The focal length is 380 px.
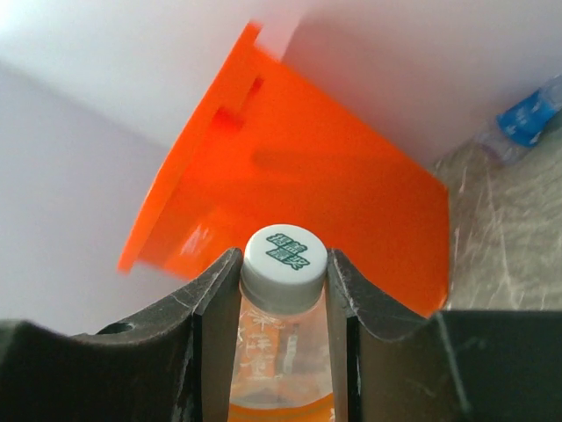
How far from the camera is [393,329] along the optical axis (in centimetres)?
7.0

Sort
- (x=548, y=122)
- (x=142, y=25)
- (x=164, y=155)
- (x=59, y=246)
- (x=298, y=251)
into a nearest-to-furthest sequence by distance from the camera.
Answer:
(x=298, y=251), (x=548, y=122), (x=142, y=25), (x=59, y=246), (x=164, y=155)

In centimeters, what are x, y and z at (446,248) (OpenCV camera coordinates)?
(23.2, 5.2, 52.0)

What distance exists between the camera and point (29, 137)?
0.818 m

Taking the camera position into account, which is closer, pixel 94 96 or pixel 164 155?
pixel 94 96

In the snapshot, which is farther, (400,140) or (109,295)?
(109,295)

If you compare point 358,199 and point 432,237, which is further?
point 432,237

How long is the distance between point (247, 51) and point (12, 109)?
0.639m

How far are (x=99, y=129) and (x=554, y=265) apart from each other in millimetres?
891

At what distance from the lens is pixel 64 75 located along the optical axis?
0.807 m

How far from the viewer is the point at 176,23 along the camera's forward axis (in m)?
0.594

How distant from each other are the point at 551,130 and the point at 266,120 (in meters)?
0.357

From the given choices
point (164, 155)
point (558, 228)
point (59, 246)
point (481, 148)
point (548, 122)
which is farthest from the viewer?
point (164, 155)

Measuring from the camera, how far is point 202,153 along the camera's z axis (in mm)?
373

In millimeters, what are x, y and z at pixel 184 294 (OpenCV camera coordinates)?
(-24, 21, 97)

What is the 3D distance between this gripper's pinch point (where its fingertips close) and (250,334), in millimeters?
39

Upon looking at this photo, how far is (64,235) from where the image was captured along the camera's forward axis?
79.5 centimetres

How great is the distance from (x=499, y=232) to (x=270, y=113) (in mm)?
315

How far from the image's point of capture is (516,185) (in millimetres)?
467

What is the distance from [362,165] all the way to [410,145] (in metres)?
0.200

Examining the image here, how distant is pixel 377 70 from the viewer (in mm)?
541

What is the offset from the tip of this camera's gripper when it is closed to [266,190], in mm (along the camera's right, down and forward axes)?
(-17, -40, 253)

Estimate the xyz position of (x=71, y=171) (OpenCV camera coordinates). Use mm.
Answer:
(-447, -84, 834)

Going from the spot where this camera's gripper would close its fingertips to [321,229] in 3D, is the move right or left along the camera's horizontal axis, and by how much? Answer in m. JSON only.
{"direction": "right", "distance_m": 0.043}

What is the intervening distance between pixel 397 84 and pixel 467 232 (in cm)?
23.4

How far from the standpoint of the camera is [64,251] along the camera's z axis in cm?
78.7

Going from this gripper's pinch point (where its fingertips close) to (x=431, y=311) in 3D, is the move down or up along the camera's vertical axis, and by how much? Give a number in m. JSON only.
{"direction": "down", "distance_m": 0.111}
